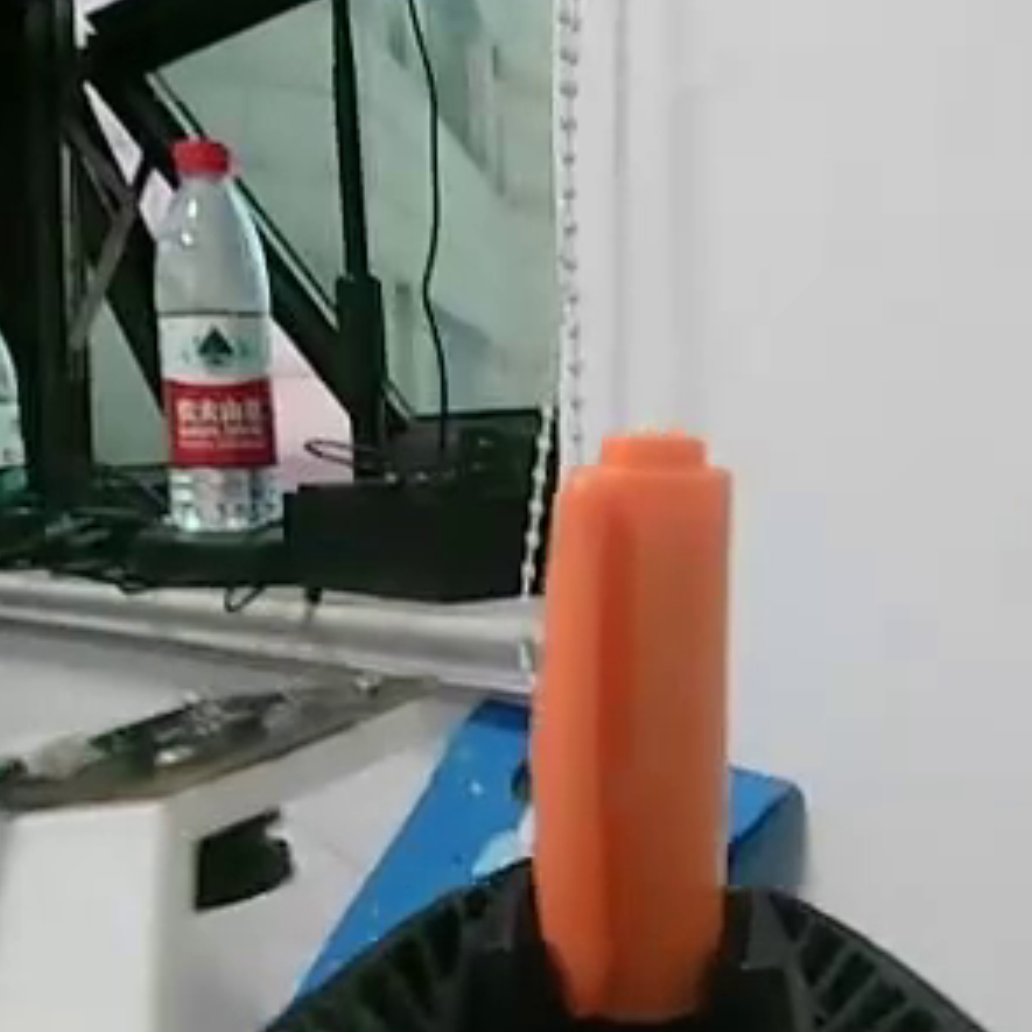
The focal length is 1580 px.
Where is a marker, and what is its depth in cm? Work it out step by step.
Location: (631, 701)
Endpoints: (545, 938), (719, 940)
Apparent size = √((719 - 545)² + (940 - 938)²) = 174 px
Physical size ≈ 1.4 cm
Distance from the camera = focal length · physical size / apparent size = 1580 · 1.4 / 174 = 12.7 cm
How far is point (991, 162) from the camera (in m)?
0.487
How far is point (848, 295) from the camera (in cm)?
52.6
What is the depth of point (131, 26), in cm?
121.1
